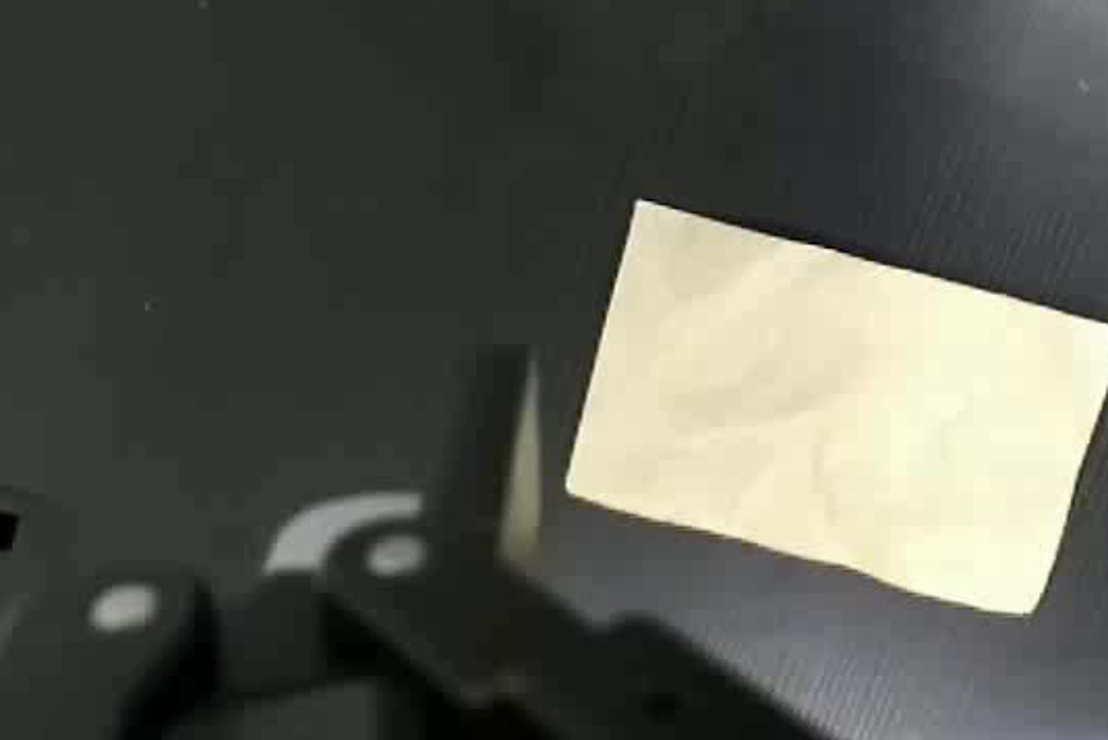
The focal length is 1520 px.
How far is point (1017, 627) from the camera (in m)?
0.525
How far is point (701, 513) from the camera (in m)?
0.526
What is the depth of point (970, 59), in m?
0.495
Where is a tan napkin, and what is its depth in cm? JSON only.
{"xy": [839, 417], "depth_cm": 51.5}
